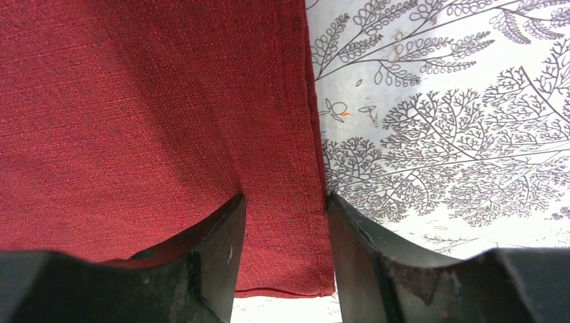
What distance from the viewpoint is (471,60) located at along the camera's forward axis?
0.097 meters

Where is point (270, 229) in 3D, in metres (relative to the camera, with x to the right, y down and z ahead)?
(-0.010, 0.036, 0.163)

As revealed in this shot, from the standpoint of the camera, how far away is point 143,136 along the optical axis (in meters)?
0.118

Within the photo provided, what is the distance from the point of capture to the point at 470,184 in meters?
0.142

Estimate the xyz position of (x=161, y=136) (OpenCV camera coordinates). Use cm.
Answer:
(-5.1, -1.1, 11.8)

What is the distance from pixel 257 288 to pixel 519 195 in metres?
0.178

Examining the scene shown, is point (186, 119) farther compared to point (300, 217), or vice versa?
point (300, 217)

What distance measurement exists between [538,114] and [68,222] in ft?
0.758

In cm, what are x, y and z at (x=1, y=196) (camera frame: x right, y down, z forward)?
(-14.4, 1.6, 14.5)

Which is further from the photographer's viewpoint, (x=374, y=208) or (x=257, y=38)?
(x=374, y=208)

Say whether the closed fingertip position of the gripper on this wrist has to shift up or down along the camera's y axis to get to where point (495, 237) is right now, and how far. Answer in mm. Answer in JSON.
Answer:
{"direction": "down", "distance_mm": 26}

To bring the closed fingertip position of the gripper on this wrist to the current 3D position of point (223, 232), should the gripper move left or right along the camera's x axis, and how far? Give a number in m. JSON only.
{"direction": "left", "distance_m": 0.021}

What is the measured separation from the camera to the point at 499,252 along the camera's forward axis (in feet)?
0.110

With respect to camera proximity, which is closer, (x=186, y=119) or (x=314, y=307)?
(x=186, y=119)

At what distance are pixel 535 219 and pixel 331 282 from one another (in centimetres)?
12.8

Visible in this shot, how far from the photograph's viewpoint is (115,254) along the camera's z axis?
0.602 feet

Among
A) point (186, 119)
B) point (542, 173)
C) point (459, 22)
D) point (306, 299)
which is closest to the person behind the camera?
point (459, 22)

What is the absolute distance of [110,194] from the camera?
0.470 ft

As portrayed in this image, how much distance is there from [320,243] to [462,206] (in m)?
0.080

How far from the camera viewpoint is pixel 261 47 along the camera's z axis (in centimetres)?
9.3

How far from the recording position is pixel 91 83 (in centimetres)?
10.1

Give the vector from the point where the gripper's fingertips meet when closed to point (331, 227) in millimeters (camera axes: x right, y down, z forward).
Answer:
(21, 12, -10)

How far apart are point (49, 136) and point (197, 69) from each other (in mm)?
72

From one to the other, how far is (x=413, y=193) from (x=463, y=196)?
27 millimetres

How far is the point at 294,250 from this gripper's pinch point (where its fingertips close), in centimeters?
4.5

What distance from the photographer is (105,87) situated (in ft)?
0.335

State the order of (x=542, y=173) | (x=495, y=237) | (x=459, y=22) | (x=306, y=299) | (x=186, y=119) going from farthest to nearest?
(x=306, y=299) > (x=495, y=237) > (x=542, y=173) > (x=186, y=119) > (x=459, y=22)
